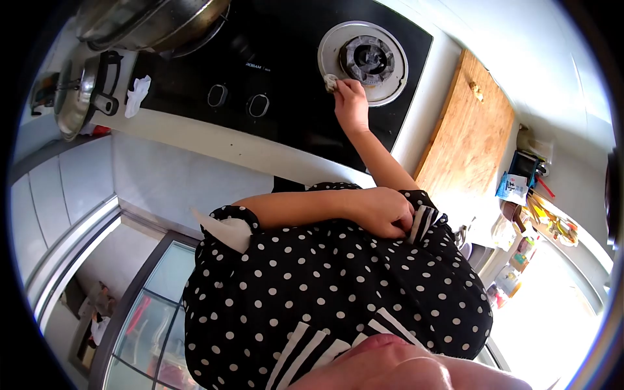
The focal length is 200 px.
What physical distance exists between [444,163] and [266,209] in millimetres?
475

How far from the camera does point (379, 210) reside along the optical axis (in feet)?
0.814

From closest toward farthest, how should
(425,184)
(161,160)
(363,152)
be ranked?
1. (363,152)
2. (425,184)
3. (161,160)

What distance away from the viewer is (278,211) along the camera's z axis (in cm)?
26.8

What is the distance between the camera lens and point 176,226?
1291 millimetres

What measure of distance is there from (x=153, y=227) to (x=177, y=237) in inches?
11.08

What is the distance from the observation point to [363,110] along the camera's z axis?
0.354 metres

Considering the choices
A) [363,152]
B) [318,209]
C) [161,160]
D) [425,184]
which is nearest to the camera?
[318,209]

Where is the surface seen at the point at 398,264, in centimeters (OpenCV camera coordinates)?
(9.8, 7.9, 21.6)

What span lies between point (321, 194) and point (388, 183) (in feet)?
0.543

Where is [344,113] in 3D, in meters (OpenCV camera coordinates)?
(0.054, -0.164, 0.357)

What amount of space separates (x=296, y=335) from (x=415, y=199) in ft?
0.902

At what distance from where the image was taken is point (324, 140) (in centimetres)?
80.3

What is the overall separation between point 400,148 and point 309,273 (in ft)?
1.270

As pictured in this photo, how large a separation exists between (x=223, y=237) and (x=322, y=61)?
1.284 feet

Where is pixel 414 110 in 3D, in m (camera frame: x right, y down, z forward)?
(0.245, -0.221, 0.421)

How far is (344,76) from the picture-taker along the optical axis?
37.7 cm

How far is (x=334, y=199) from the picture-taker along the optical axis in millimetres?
256

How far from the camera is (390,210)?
249 millimetres

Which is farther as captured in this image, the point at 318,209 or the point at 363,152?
the point at 363,152

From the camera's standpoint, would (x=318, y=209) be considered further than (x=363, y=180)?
No

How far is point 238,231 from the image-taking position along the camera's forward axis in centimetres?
24.4
